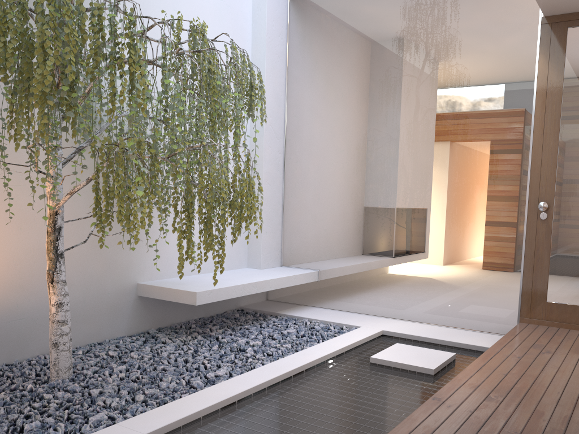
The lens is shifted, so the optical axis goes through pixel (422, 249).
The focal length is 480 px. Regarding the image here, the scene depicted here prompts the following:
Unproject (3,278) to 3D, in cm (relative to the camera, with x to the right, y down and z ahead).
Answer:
(-268, 19, 303)

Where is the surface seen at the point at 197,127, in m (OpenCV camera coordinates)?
(-1.33, -0.70, 2.76)

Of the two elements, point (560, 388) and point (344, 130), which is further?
point (344, 130)

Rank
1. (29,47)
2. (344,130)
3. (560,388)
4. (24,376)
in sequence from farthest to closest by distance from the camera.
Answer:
1. (344,130)
2. (24,376)
3. (560,388)
4. (29,47)

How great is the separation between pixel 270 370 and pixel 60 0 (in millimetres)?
2167

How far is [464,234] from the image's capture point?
416 cm

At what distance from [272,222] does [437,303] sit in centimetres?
195

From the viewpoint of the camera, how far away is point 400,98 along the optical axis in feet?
14.2

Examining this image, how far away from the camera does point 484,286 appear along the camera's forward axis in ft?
13.5

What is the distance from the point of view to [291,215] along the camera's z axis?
497cm

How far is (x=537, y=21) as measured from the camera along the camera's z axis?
3.78m

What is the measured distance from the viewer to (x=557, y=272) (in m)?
3.84

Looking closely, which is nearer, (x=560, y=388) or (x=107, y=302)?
(x=560, y=388)

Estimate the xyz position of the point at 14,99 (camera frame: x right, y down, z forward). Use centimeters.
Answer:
(-165, -60, 191)

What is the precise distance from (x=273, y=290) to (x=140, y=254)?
4.97 ft

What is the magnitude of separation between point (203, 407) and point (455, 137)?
282 cm

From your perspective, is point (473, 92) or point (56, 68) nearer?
point (56, 68)

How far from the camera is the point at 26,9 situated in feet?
6.18

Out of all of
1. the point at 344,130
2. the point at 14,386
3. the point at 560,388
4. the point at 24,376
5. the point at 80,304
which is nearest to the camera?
the point at 560,388

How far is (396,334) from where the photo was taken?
13.3 feet

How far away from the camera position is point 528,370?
2.80 meters

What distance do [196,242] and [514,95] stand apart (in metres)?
3.06

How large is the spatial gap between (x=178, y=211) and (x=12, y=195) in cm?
132
